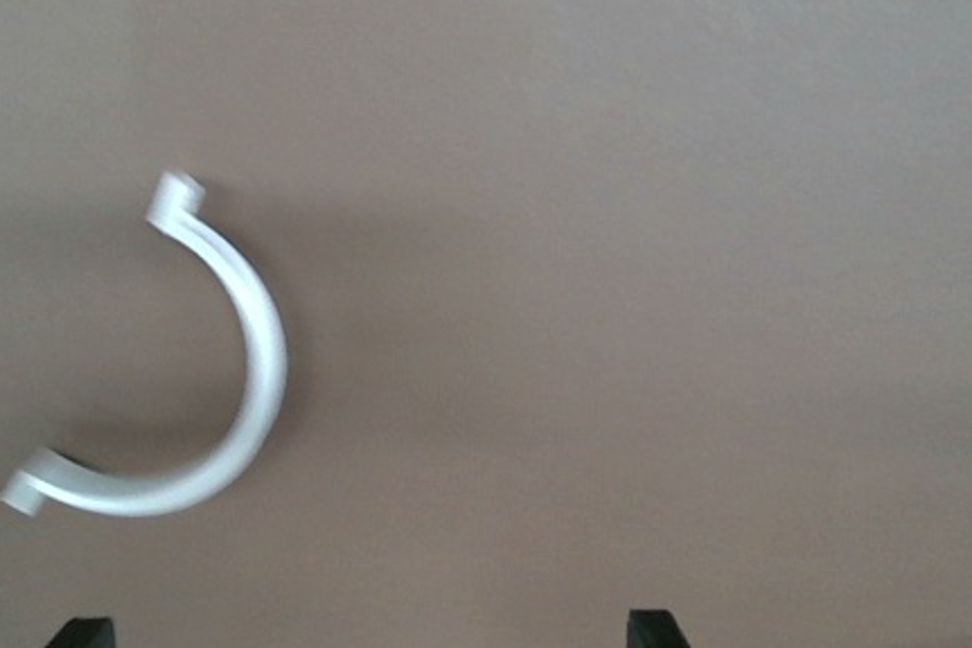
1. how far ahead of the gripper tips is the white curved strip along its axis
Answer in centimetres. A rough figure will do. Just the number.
28
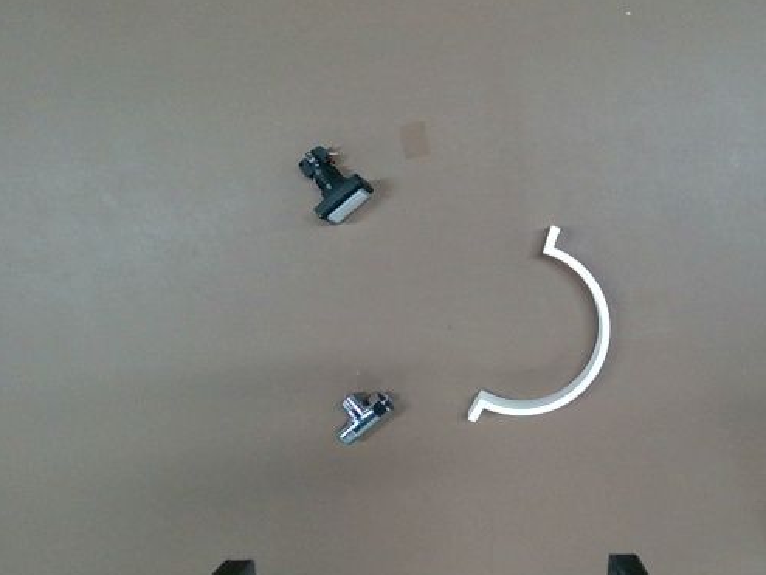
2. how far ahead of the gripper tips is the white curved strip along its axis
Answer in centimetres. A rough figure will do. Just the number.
39
